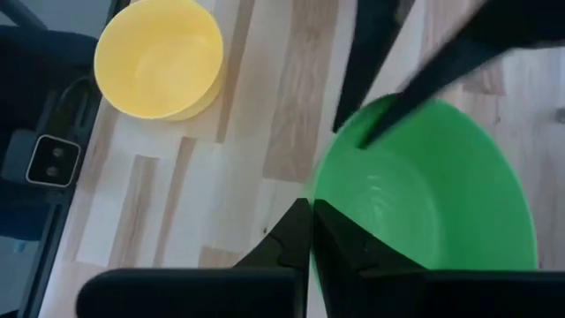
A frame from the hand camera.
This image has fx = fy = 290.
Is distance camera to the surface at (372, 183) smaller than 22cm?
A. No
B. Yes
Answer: B. Yes
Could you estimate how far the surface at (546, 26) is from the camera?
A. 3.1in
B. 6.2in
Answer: A. 3.1in
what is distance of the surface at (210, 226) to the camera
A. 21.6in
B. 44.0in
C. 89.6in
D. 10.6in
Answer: D. 10.6in
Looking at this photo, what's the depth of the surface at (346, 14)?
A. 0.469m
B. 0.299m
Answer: B. 0.299m
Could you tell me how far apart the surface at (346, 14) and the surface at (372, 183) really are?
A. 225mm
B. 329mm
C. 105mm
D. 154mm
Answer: A. 225mm
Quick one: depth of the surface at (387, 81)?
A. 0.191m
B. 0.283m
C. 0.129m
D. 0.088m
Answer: B. 0.283m
